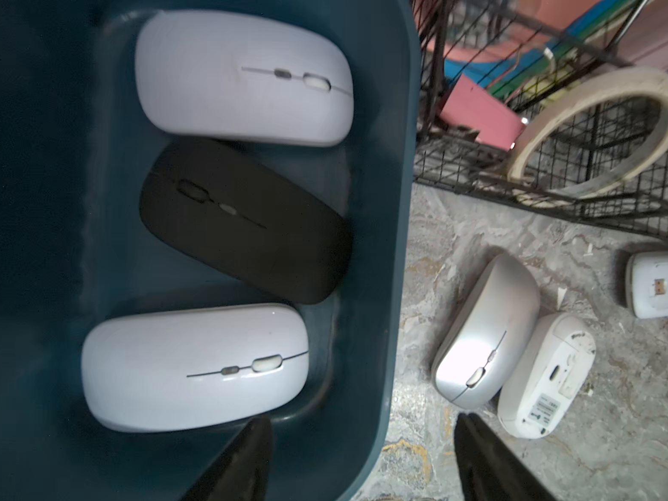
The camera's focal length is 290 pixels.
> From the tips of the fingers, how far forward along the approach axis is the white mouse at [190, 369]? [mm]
Approximately 45mm
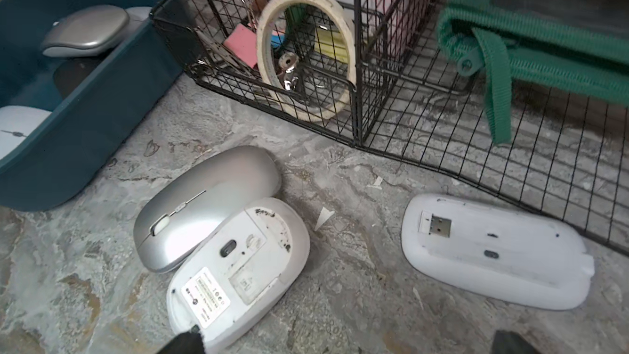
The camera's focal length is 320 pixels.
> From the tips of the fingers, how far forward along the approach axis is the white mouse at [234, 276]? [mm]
Approximately 84mm
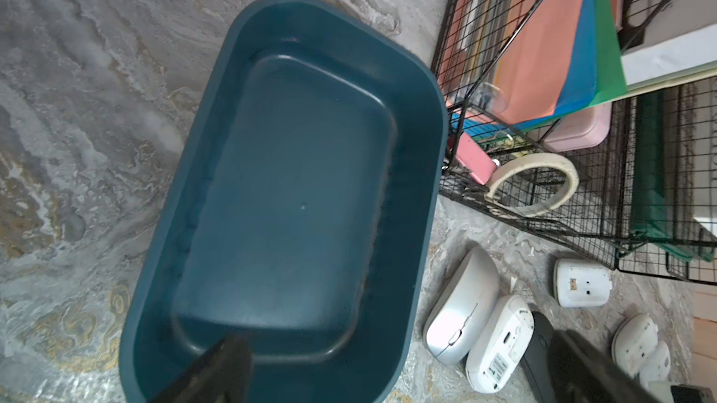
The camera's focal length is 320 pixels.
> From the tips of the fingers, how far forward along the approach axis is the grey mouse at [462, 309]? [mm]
Approximately 148mm
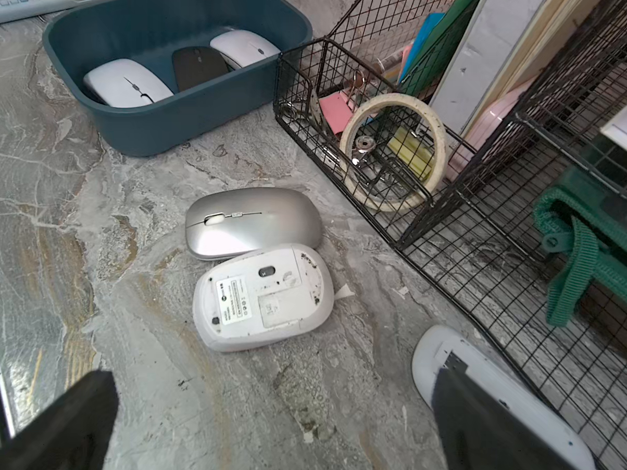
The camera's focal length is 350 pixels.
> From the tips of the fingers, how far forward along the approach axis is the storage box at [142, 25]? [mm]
Approximately 358mm
